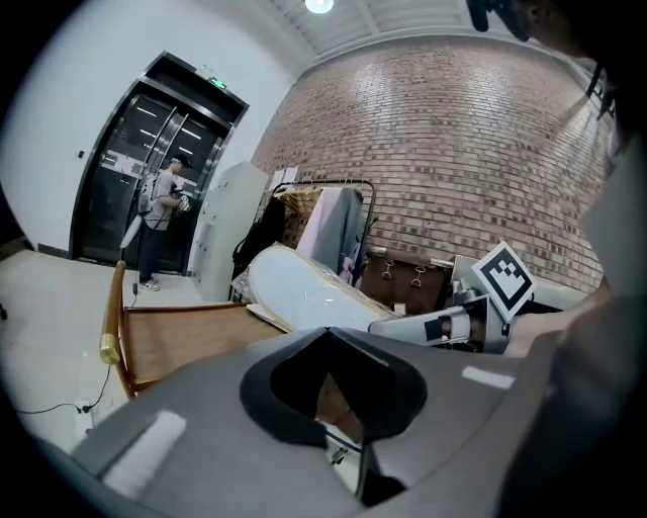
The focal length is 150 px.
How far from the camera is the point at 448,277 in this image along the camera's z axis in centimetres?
41.8

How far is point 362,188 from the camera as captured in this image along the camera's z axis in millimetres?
1171

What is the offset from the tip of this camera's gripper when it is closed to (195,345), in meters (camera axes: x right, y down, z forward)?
(-0.344, 0.180, 0.183)

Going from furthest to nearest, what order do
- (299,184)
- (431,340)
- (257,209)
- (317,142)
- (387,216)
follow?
1. (257,209)
2. (317,142)
3. (299,184)
4. (387,216)
5. (431,340)

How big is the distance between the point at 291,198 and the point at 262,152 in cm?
179.0

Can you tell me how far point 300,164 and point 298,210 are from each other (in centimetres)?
63.8

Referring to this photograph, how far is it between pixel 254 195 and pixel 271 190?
0.792ft

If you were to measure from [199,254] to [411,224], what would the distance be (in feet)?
8.466

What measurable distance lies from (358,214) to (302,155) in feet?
4.182

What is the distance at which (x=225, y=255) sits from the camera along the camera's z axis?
168.9cm

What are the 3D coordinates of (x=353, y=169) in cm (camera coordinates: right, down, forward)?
(25.8, -77.3, 124.4)

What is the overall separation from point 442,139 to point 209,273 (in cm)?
266.6

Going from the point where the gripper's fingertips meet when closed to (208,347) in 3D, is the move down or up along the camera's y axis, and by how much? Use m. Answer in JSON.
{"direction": "down", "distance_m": 0.189}

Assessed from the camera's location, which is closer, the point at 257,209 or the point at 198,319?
the point at 198,319

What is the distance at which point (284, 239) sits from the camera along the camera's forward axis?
5.129ft

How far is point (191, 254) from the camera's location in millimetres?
2006

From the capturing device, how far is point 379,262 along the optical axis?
548mm

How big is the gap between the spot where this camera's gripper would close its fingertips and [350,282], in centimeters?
70.5

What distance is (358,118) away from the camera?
1298mm

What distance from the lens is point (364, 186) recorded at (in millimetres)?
1165

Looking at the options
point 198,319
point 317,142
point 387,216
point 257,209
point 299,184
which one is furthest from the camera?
point 257,209

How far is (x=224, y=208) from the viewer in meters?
1.602

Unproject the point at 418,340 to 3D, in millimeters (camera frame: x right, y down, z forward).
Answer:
(98, 89, 133)

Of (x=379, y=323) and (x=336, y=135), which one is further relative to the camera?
(x=336, y=135)

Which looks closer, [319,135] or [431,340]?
[431,340]

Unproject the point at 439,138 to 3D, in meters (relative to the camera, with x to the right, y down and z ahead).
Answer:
(0.923, -0.949, 0.868)

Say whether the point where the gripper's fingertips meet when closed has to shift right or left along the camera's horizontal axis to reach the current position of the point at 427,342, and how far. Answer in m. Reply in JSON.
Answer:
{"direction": "right", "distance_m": 0.099}
